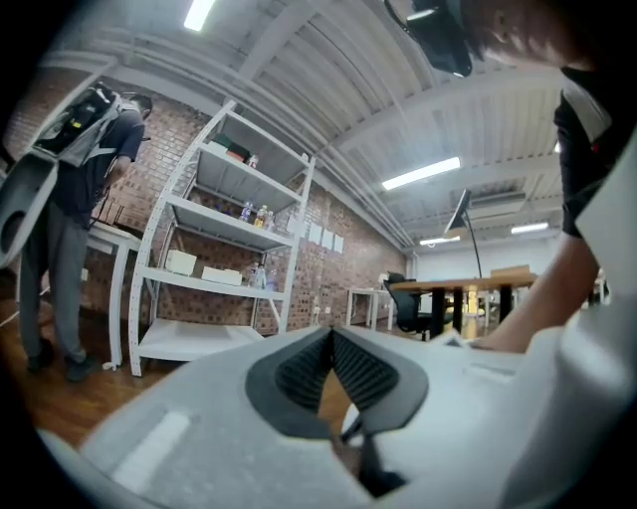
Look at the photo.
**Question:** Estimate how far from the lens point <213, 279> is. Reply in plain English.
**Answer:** From the lens, point <213, 279> is about 809 millimeters away.

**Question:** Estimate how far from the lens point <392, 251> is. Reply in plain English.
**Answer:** From the lens, point <392, 251> is about 4135 millimeters away.

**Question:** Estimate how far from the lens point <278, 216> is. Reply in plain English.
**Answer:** From the lens, point <278, 216> is about 1704 millimeters away.

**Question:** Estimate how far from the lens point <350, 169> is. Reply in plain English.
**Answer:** From the lens, point <350, 169> is about 2044 millimeters away.

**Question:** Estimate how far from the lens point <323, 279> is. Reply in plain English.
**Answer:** From the lens, point <323, 279> is about 2138 millimeters away.

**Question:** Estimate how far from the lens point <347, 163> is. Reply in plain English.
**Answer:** From the lens, point <347, 163> is about 1958 millimeters away.

